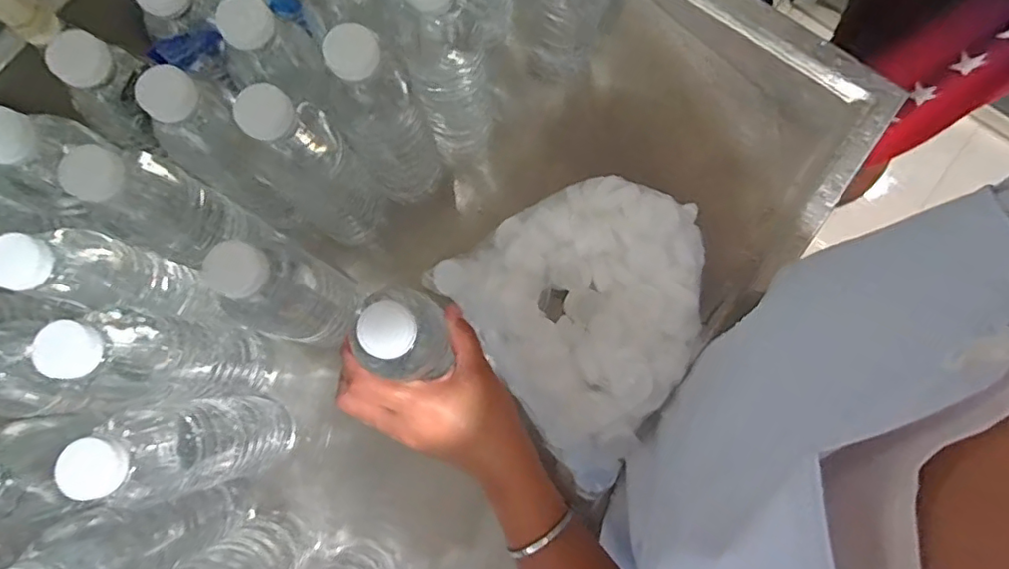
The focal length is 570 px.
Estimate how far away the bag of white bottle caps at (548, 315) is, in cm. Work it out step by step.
Opposite edges: (437, 262), (606, 490)
Physical size ~ 23.5 cm
Apparent size = sqrt((606 - 437)**2 + (490 - 262)**2) = 284 px
Distance from the camera = focal length * physical size / apparent size = 570 * 23.5 / 284 = 47.2 cm
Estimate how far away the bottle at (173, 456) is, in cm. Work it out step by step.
Opposite edges: (52, 473), (296, 427)
Physical size ~ 17.0 cm
Apparent size = sqrt((296 - 52)**2 + (473 - 427)**2) = 248 px
Distance from the camera = focal length * physical size / apparent size = 570 * 17.0 / 248 = 39.1 cm
